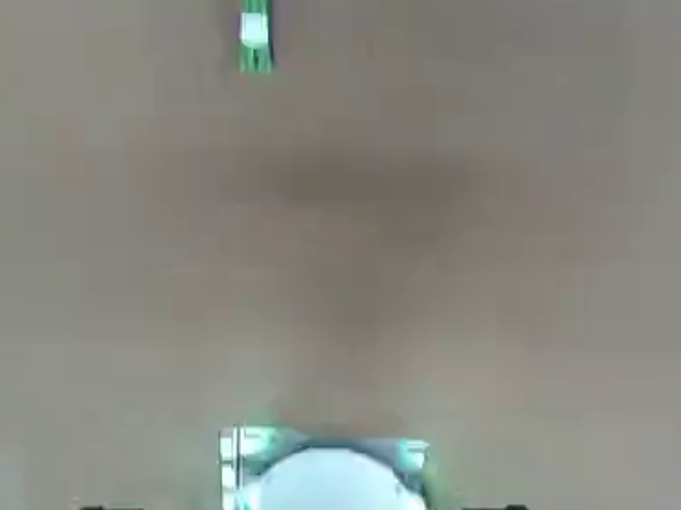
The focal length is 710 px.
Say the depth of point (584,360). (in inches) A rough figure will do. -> 23
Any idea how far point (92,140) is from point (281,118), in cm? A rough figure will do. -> 13
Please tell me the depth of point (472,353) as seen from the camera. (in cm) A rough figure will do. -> 59
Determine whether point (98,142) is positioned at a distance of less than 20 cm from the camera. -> No.
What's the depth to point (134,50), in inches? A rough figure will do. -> 19
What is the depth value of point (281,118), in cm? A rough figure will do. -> 49
